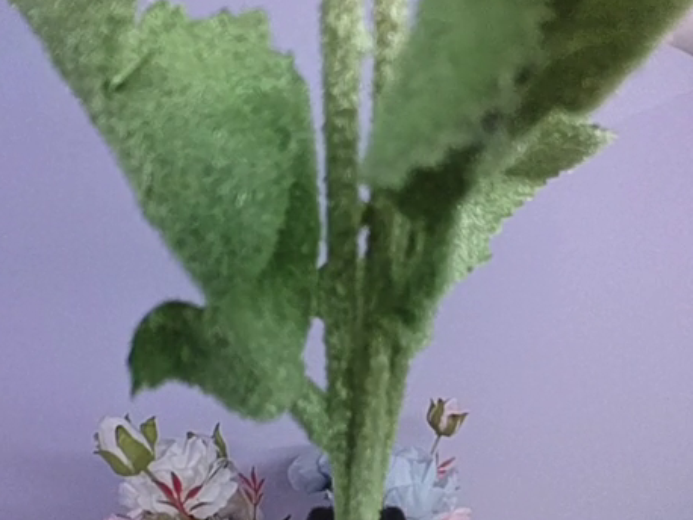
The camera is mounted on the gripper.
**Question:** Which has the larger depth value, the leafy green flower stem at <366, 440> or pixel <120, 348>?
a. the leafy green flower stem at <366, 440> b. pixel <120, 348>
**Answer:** b. pixel <120, 348>

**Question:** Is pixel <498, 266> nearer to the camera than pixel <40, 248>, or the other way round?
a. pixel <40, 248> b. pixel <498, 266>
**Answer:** a. pixel <40, 248>

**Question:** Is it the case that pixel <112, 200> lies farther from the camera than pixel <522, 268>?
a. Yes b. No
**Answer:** b. No

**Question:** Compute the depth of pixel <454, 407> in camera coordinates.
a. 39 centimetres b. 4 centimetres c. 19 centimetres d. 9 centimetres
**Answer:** a. 39 centimetres

